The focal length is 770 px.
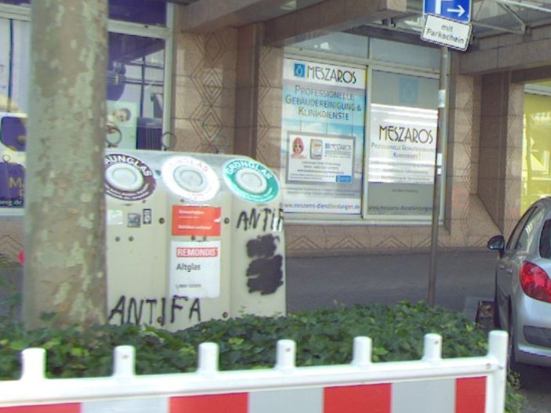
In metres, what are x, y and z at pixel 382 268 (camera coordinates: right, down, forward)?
(1.56, 0.85, 10.98)

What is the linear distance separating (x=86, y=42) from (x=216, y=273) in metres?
3.28

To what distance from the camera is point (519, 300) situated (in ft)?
18.5

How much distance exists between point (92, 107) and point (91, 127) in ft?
0.38

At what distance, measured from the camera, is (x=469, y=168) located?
15295 millimetres

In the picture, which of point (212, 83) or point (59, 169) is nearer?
point (59, 169)

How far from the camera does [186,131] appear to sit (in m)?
11.6

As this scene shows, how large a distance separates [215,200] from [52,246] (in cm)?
319

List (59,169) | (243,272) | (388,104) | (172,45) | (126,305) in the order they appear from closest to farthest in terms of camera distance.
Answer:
(59,169) → (126,305) → (243,272) → (172,45) → (388,104)

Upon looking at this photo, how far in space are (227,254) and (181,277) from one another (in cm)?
42

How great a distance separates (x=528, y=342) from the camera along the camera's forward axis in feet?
18.0

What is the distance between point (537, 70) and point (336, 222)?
15.6 feet

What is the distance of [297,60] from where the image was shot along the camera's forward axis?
41.8 feet

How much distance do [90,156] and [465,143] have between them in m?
12.3

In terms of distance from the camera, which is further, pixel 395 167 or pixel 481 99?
pixel 481 99

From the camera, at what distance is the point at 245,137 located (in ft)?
40.2

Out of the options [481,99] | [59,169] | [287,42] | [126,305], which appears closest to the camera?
[59,169]

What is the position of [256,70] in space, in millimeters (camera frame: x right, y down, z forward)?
(-270, -2049, 12153)

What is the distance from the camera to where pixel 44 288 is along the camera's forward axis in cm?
272

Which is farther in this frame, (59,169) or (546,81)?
(546,81)

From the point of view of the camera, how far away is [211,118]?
12591mm

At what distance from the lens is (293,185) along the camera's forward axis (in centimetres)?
1281

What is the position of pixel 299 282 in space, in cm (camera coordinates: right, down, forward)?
(31, 90, 951)
